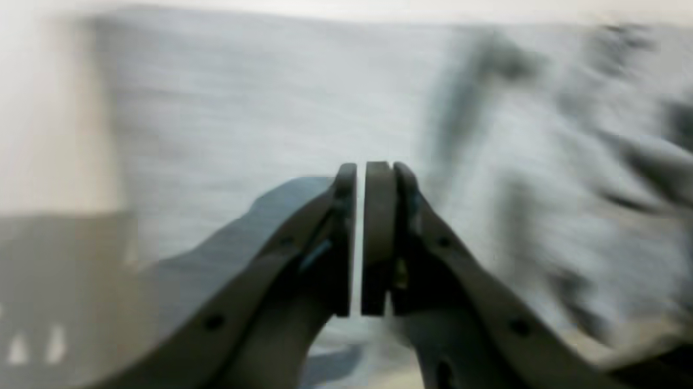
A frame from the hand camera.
Looking at this photo, what's the depth of the blurred shirt near [276, 98]? Measure in centimetres. A rough figure will do.
Answer:
16 centimetres.
As seen in the photo, which lies farther from the camera: the spot at [490, 384] or the spot at [216, 267]?
Answer:
The spot at [216, 267].
Not the pixel distance, the real one: how far is the spot at [138, 232] from the blurred shirt near [276, 98]? Measure in centimetres. A rough figure will do.
Answer:
8 centimetres.
Tell me the distance between the camera and the spot at [463, 326]. Measure in centimetres. A rough figure will do.
Answer:
7 centimetres.
How far is it from the spot at [216, 267] over to the spot at [223, 174]? Measure in centimetres. A rough figure will do.
Answer:
4 centimetres.
